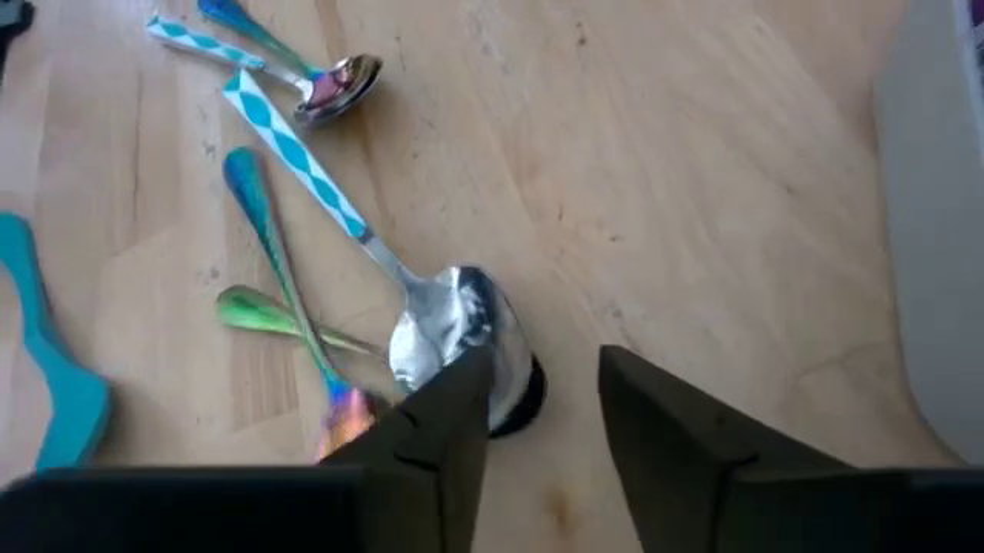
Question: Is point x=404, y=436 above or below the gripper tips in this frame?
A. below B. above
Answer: A. below

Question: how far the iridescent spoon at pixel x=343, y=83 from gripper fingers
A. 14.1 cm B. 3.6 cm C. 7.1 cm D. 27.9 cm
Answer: A. 14.1 cm

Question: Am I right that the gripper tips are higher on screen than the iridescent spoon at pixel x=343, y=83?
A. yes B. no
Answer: B. no

